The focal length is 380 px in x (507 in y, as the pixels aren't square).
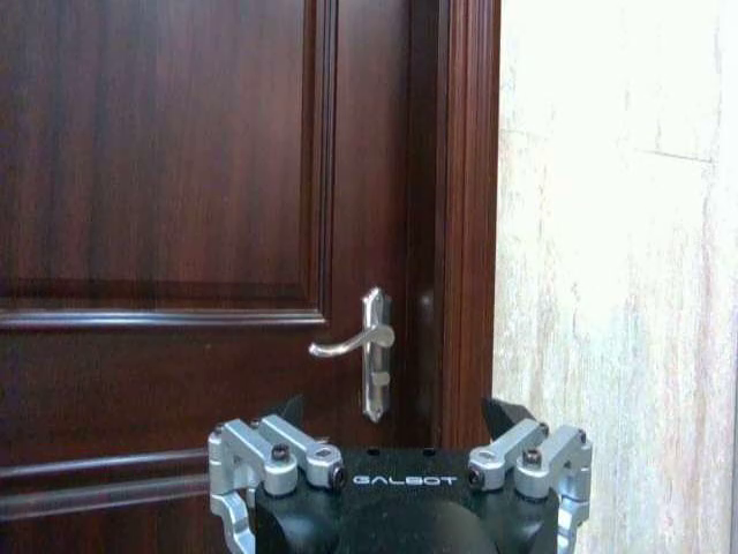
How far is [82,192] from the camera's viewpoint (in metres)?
0.452

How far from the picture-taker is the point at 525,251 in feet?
1.675

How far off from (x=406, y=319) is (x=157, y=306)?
335mm

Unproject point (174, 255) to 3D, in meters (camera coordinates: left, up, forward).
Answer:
(0.260, 0.024, 0.481)

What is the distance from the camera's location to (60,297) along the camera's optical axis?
0.448 m

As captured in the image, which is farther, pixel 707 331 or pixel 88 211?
pixel 707 331

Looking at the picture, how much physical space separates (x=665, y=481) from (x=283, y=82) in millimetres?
742

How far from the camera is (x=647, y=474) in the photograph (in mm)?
579

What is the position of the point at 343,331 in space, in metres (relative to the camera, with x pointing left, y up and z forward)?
(0.047, -0.056, 0.541)

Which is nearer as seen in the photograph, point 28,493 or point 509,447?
point 509,447

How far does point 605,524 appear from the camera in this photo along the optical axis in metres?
0.558

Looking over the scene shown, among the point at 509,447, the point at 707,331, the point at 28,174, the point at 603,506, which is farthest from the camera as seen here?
the point at 707,331

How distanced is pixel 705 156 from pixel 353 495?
75.3 centimetres

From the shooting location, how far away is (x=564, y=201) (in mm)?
528

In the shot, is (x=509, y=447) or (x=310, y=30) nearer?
(x=509, y=447)

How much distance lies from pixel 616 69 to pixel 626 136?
0.075 m

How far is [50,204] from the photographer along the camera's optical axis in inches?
17.45

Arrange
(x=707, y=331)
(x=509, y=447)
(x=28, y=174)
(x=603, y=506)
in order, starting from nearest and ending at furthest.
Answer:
(x=509, y=447)
(x=28, y=174)
(x=603, y=506)
(x=707, y=331)

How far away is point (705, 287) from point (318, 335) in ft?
2.055

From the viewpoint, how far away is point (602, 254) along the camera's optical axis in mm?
548

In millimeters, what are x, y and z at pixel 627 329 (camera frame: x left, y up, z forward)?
(-382, -56, 563)

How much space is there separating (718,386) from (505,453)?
0.720 metres

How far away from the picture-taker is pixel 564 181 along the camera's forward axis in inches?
20.78
